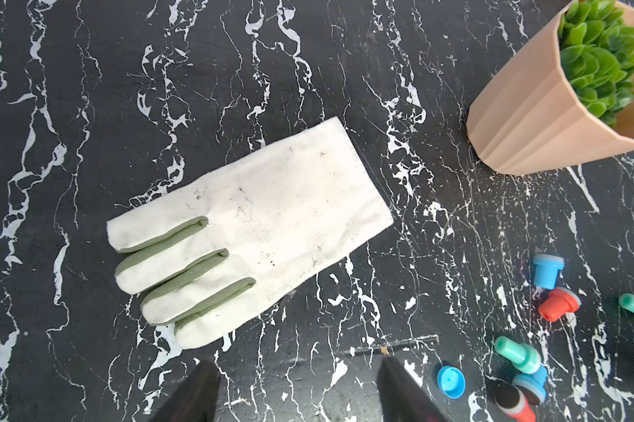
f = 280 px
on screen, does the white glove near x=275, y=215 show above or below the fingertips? above
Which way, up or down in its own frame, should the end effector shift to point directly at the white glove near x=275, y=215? down
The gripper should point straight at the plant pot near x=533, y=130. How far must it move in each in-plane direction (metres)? right by 0.219 m; up by 0.037 m
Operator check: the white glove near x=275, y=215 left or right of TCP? left
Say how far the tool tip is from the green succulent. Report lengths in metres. 0.332 m
